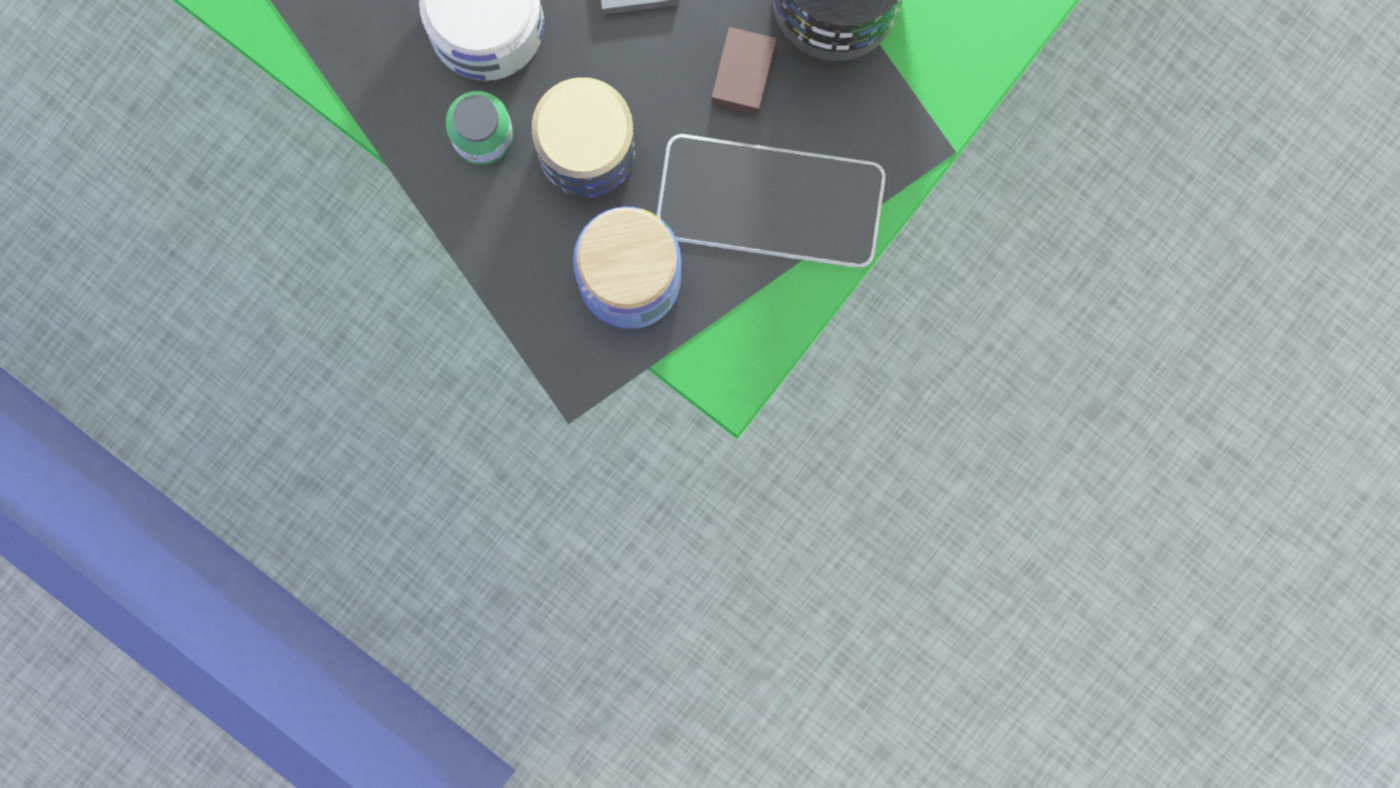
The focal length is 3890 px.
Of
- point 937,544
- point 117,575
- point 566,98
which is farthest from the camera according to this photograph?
point 937,544

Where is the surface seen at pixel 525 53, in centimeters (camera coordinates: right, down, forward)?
(-11.7, -22.9, 261.6)

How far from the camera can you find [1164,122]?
11.248 feet

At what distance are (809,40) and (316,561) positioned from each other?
974 mm

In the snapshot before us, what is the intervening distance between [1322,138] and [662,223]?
107.6 centimetres

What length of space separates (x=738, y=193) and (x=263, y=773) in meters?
0.966

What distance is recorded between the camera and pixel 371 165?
3424 mm

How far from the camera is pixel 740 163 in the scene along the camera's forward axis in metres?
2.651

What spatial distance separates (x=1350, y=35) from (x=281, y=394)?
39.09 inches

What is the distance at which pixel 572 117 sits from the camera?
2.538 metres

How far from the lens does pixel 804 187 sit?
8.693ft

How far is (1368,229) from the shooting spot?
342.3 centimetres

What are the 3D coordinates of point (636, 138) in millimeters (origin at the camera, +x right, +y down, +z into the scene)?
(-43, -175, 2660)

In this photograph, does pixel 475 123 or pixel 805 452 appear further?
pixel 805 452

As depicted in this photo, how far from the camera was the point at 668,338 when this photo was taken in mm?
2651

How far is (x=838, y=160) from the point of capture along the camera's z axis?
2.651 meters

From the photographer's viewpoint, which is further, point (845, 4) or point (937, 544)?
point (937, 544)

